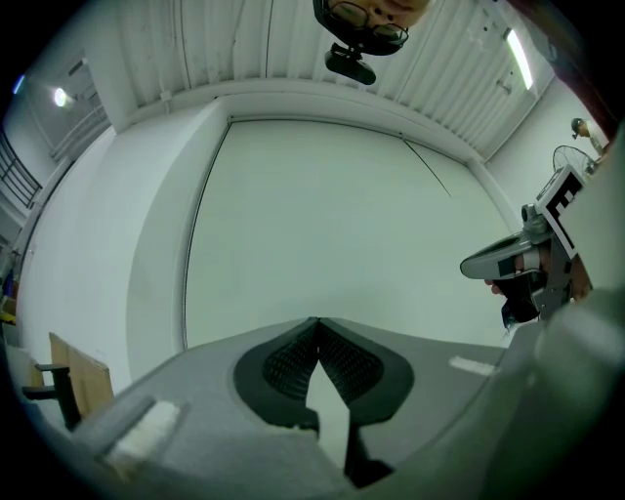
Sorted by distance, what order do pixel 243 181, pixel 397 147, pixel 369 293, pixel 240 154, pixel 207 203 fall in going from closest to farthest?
pixel 369 293 < pixel 207 203 < pixel 243 181 < pixel 240 154 < pixel 397 147

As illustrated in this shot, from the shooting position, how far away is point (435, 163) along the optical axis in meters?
1.082

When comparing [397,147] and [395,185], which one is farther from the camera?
[397,147]

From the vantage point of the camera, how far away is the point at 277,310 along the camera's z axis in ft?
1.369

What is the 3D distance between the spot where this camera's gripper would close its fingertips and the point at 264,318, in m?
0.363

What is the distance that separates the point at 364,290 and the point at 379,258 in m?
0.146

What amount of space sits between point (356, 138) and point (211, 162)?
3.323 feet

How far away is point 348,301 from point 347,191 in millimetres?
487

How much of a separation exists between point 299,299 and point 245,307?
0.166 metres

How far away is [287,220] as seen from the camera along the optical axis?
54.9 cm

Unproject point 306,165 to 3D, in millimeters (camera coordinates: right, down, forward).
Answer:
(-32, -430, 704)

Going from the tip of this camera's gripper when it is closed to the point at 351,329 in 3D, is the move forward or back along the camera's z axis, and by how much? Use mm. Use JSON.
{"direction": "back", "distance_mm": 21}

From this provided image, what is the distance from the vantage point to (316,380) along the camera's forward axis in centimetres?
34.8

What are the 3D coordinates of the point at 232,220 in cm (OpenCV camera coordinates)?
(-30.2, -10.7, 51.6)

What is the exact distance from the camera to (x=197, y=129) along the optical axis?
1.531 ft

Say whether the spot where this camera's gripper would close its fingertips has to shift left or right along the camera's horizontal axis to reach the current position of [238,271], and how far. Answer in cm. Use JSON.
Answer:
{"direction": "left", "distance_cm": 24.6}

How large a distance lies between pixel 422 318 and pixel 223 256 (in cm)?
77.2

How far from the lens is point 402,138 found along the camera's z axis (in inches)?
45.75

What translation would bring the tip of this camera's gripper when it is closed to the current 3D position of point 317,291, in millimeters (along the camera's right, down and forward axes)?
(9, 85, 348)

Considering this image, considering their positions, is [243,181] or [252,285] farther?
[243,181]

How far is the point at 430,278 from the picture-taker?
1.769 ft

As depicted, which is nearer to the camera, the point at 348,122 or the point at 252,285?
the point at 252,285

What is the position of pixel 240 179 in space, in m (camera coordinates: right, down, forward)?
(-0.333, -0.321, 0.609)

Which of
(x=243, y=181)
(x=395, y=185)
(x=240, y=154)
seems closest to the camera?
(x=243, y=181)

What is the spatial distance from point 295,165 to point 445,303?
97.4 cm

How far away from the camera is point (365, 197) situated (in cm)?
66.5

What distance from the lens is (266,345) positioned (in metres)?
0.069
